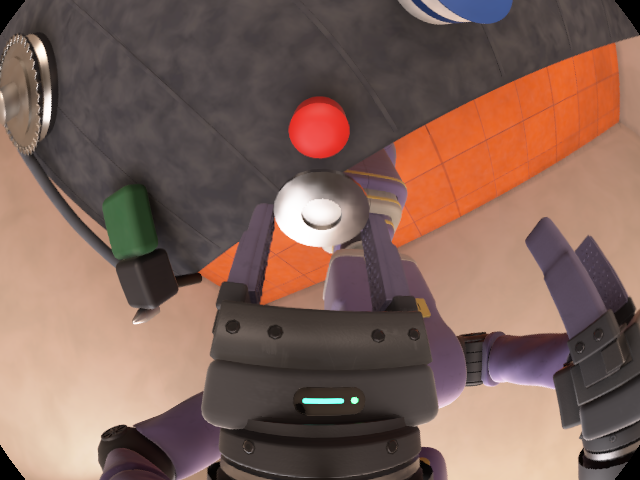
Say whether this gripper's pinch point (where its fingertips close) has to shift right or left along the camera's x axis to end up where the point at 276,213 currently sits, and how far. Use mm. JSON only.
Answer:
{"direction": "left", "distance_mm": 24}

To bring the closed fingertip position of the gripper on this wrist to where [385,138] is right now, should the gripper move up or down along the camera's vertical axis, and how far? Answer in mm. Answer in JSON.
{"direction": "up", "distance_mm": 130}

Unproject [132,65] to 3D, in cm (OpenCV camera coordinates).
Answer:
(-27.1, -25.2, 18.0)

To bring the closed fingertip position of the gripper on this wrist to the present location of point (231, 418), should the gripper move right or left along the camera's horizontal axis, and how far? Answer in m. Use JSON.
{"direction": "left", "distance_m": 0.022}

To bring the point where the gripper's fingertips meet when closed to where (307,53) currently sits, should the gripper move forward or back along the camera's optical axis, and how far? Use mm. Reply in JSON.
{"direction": "forward", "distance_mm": 79}

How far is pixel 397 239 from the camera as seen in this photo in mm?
1456

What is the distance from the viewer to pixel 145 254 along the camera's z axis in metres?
0.333

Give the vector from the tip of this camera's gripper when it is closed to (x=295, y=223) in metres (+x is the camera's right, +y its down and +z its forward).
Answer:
(-0.014, 0.002, -0.003)

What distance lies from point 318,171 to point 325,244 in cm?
4.9

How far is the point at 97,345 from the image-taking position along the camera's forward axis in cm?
82.2

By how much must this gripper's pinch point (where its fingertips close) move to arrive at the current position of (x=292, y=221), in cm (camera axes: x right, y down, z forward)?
(-1.5, 0.1, -0.4)

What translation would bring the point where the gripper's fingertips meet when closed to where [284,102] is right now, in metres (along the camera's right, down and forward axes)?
(-0.046, -0.165, 0.125)

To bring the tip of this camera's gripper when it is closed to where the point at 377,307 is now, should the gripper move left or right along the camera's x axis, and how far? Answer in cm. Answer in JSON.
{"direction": "right", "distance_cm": 2.5}

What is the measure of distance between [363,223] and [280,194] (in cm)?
4.8

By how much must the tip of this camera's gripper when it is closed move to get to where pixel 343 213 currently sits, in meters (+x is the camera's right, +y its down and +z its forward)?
(0.012, -0.003, -0.009)

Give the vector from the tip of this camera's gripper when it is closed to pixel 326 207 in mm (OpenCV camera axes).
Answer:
(3, -6, -7)

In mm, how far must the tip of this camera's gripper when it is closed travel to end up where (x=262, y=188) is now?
250

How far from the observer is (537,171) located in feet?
3.230

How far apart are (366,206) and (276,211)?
1.90 inches

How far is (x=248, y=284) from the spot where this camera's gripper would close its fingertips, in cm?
6.0
